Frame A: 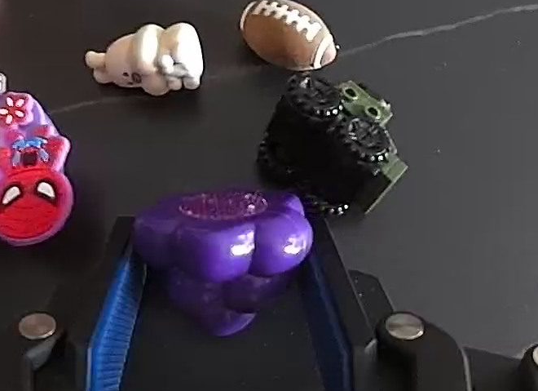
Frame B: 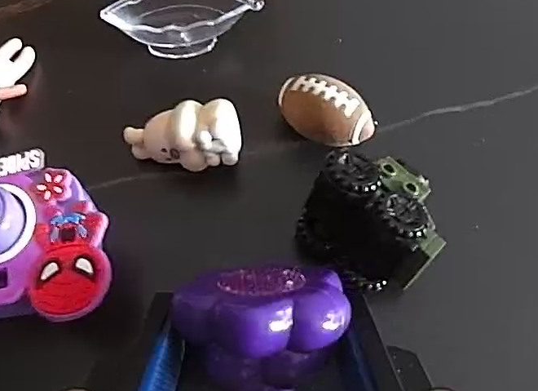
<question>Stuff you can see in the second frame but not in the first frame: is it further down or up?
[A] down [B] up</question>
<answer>B</answer>
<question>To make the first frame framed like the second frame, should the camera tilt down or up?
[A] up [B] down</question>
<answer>A</answer>
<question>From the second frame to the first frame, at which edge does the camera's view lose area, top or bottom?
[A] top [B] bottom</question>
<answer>A</answer>
